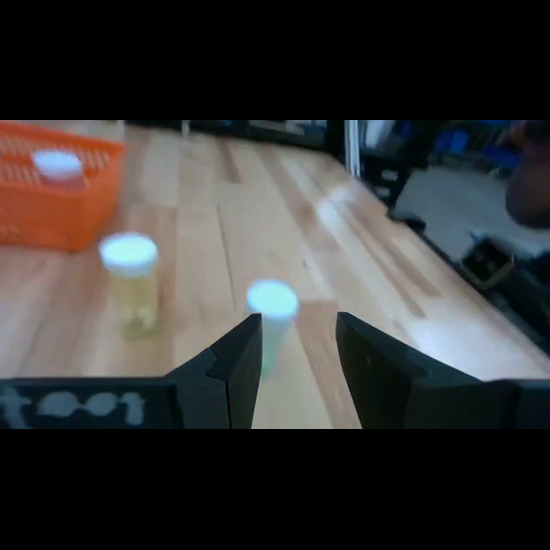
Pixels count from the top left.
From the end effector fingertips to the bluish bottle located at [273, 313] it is 1.1 inches.
